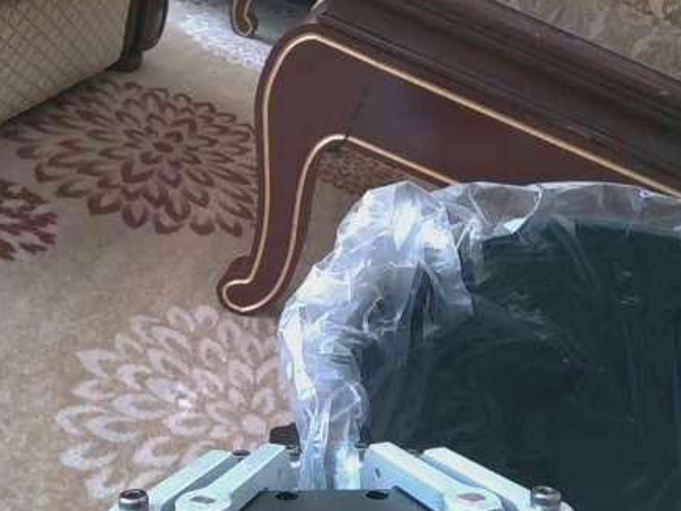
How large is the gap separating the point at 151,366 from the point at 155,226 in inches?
12.20

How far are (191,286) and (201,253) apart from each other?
9.1 cm

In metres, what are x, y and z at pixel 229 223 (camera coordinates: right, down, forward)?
(-0.198, -0.056, 1.086)

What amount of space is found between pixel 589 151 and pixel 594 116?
0.04m

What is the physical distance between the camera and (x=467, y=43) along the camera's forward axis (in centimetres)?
66.6

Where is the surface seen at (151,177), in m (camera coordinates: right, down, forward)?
(-0.344, -0.141, 1.105)

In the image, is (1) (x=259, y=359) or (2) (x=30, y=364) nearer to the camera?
(2) (x=30, y=364)

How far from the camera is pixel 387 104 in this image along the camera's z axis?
71.8 centimetres

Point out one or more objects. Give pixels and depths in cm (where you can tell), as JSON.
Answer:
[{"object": "table", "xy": [299, 177], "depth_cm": 78.6}, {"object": "trash bin", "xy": [614, 366]}]

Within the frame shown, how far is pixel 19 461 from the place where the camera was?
1.927 ft

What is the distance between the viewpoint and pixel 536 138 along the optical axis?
2.338 feet

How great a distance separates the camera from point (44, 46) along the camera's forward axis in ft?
3.29

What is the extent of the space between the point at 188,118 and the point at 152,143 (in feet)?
0.57

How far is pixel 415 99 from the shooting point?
27.96 inches

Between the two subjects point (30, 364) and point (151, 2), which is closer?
point (30, 364)

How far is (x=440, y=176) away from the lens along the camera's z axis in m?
0.75

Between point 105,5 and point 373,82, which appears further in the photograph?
point 105,5

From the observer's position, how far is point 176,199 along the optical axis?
3.544ft
